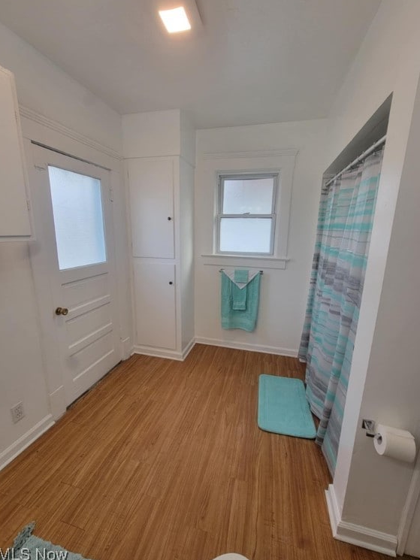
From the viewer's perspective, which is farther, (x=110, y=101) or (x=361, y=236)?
(x=110, y=101)

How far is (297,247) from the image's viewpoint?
256 centimetres

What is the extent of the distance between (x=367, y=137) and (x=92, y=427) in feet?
9.07

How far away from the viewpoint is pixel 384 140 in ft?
3.54

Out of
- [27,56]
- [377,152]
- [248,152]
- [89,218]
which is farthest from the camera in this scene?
[248,152]

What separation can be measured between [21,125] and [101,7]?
0.77m

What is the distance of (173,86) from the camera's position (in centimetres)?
184

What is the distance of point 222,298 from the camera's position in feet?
9.19

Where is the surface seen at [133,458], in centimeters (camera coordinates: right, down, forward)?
(-50, 117, 150)

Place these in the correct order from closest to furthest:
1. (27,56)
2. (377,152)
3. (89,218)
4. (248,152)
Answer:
(377,152)
(27,56)
(89,218)
(248,152)

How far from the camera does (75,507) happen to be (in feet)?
4.00

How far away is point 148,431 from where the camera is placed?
5.59 feet

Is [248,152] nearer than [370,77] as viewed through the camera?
No

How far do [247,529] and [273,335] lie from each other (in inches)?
72.0

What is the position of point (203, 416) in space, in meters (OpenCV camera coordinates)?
(-0.05, 1.11, 1.86)

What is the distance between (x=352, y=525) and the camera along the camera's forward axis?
1.11 meters

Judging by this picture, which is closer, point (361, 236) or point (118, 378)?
point (361, 236)

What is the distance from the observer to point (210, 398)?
2.06 metres

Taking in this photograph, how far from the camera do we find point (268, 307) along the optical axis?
9.01ft

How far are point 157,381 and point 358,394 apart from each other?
1775mm

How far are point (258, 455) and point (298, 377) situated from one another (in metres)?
1.03

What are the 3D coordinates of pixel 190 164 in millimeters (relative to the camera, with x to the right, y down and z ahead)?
(-211, -1250, 2527)

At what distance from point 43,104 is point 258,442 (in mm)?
2736
